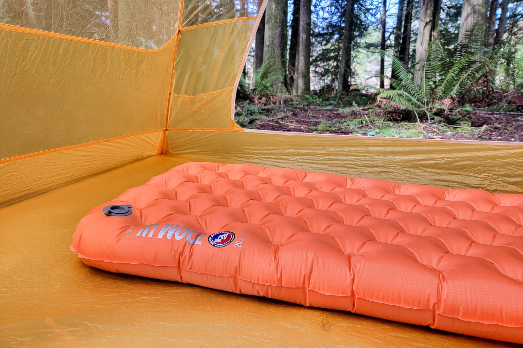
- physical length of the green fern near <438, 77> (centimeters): 140
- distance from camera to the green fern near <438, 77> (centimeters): 404
